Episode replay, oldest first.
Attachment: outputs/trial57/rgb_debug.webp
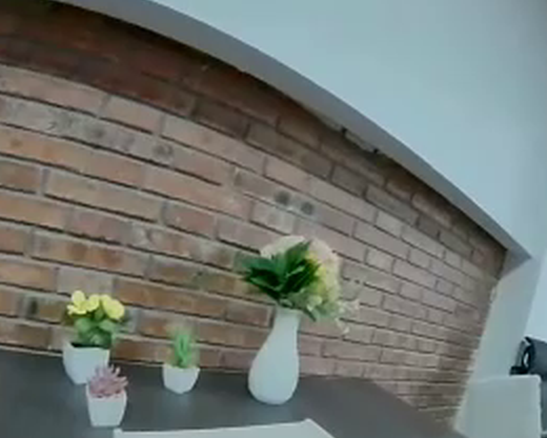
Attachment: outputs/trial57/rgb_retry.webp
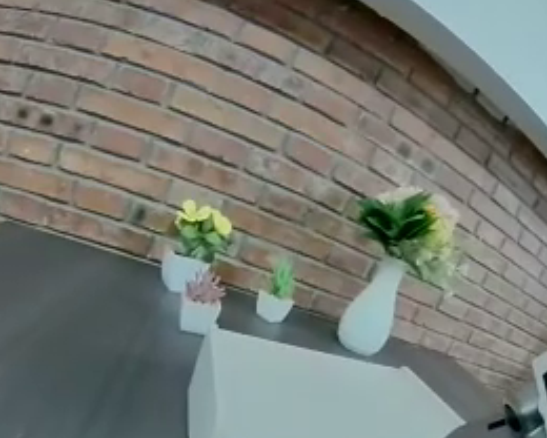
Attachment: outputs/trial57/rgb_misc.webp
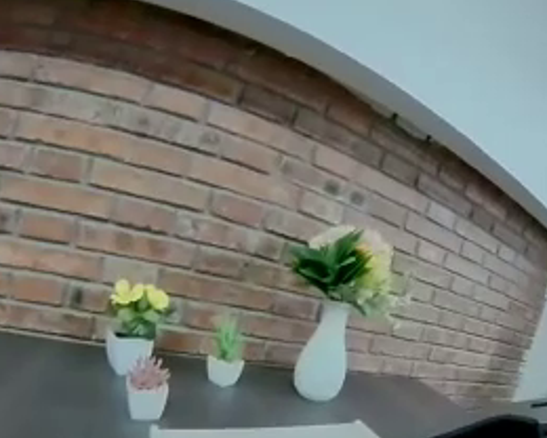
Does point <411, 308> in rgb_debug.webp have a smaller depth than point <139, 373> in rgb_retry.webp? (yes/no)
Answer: No
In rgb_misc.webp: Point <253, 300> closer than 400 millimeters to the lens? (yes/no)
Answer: No
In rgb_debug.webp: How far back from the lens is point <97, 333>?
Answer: 495 millimeters
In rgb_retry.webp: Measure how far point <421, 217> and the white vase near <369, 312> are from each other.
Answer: 200 millimeters
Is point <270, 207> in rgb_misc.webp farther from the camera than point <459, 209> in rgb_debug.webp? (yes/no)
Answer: No
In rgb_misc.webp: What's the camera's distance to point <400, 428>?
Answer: 461 millimeters
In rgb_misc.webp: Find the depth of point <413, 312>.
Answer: 818 millimeters
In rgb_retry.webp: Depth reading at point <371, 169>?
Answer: 716 millimeters
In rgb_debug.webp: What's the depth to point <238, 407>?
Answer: 523 millimeters
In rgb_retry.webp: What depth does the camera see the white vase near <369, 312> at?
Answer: 558 millimeters
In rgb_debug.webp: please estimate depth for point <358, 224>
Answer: 893 millimeters
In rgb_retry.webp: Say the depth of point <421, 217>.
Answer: 525 millimeters
